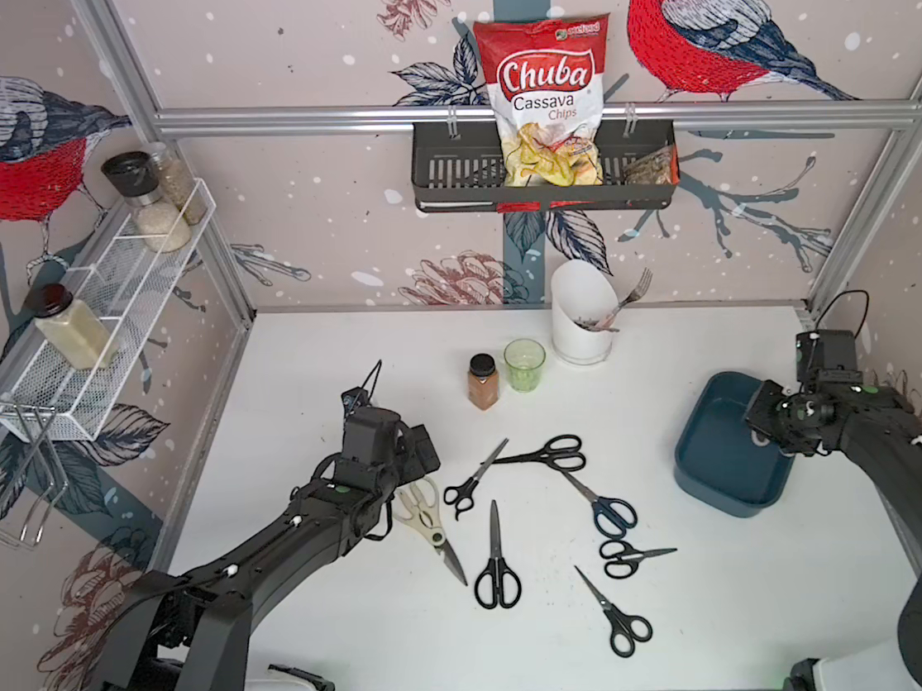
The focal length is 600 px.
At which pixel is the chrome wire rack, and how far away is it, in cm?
(1, 473), 69.9 cm
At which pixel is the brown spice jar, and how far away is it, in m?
(484, 374), 1.006 m
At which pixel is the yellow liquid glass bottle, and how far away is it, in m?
(73, 328), 0.673 m
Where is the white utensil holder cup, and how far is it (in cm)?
(584, 299), 107.8 cm
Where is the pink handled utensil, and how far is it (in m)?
(643, 285), 1.051 m
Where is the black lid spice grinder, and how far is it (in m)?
(135, 177), 0.787 m
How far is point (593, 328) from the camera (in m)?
1.086
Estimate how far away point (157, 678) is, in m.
0.446
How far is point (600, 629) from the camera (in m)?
0.835
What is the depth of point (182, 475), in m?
1.047
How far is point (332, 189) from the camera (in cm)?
108.5
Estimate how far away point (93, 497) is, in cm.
84.0
